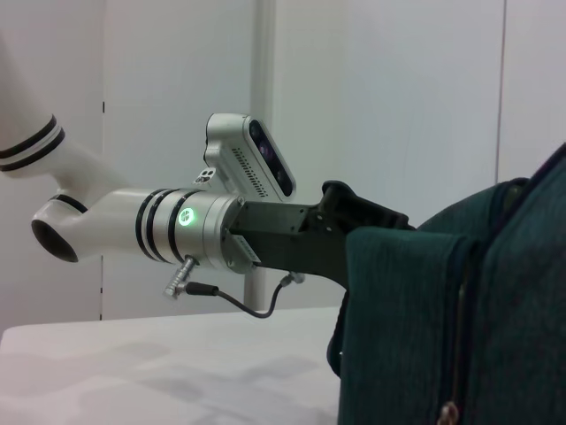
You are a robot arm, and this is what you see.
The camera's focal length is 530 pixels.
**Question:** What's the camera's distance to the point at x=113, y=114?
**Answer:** Roughly 49 in

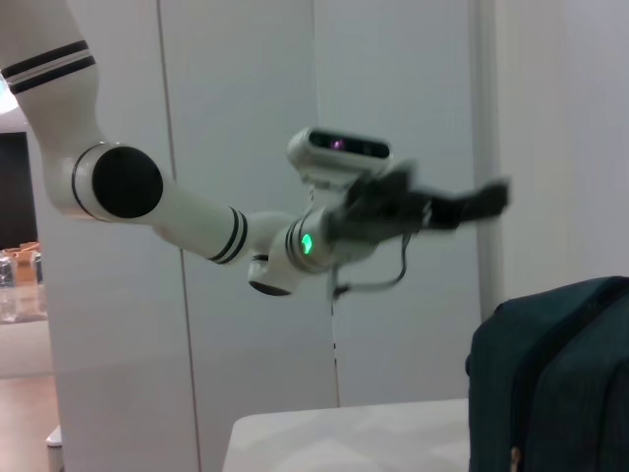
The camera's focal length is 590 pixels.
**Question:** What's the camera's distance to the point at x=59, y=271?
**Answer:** Roughly 55 in

